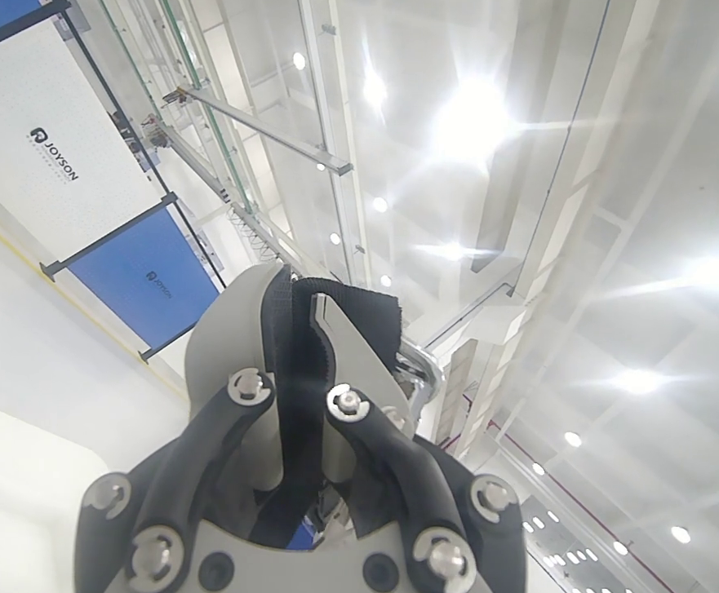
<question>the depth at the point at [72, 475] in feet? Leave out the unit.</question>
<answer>1.6</answer>
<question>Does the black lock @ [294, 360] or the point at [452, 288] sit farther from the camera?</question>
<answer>point at [452, 288]</answer>
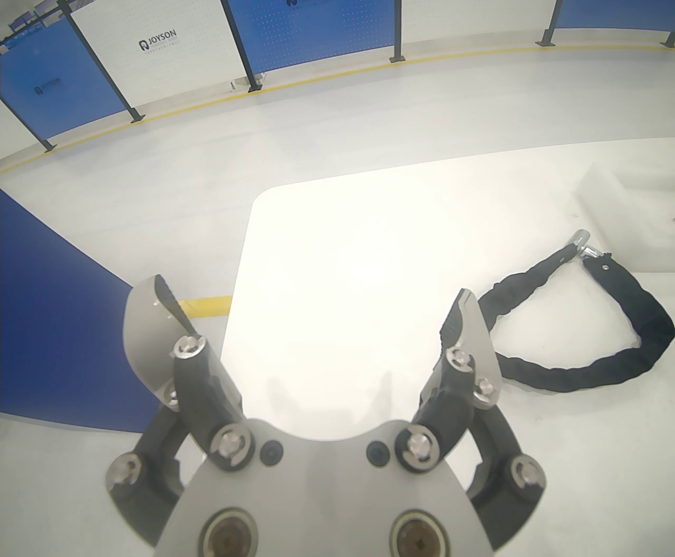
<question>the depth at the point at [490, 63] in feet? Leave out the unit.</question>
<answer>7.0</answer>
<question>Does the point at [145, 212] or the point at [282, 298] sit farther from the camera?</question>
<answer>point at [145, 212]</answer>
